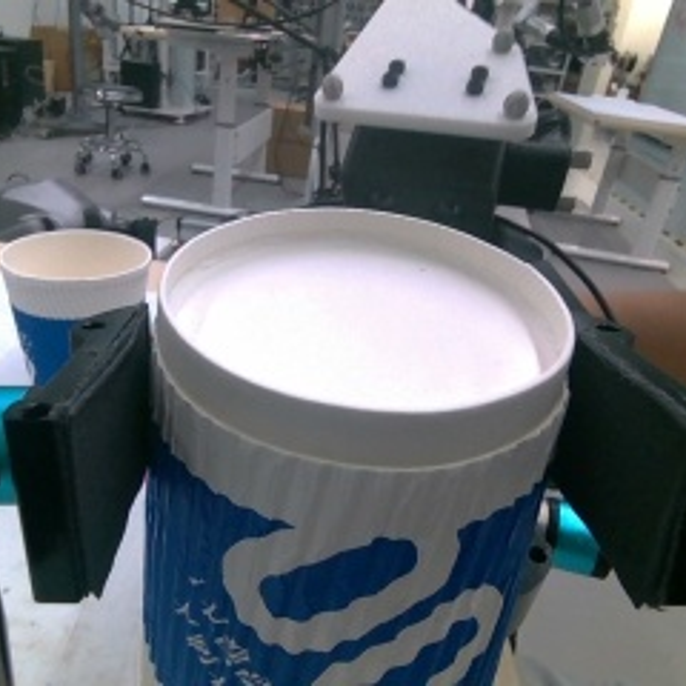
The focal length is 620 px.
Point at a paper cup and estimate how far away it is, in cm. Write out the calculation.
Pixel: (81, 284)
Endpoints: (15, 314), (143, 281)
Apparent span = sqrt((143 - 15)**2 + (314 - 281)**2) = 132 px
True span ~ 6.7 cm
Distance from the camera = focal length * true span / apparent span = 620 * 6.7 / 132 = 31.5 cm
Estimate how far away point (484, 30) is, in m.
0.163
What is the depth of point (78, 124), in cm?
393.4
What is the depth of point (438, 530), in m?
0.072
